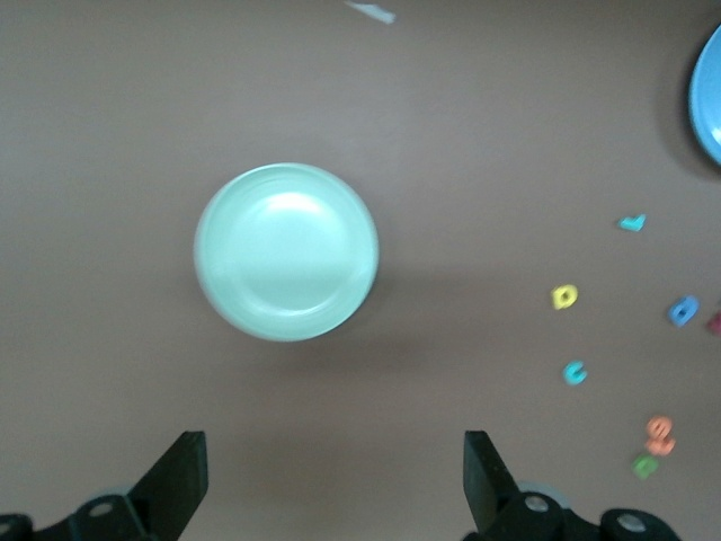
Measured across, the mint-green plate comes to 0.20 metres.
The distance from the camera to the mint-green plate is 0.50 metres.
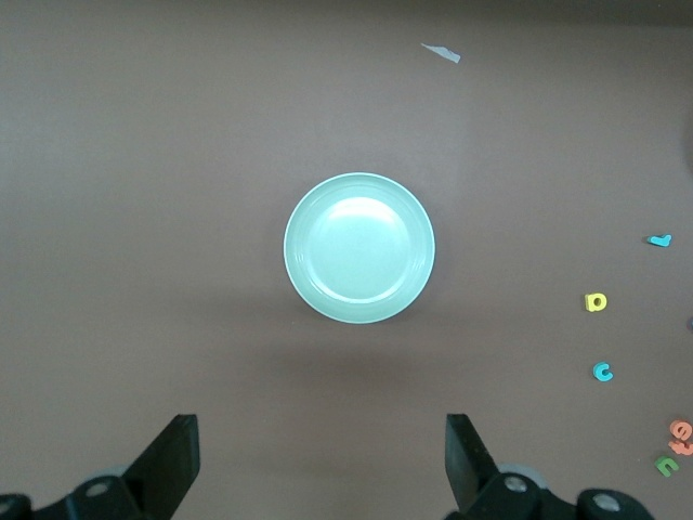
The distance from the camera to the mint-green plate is 0.57 metres.
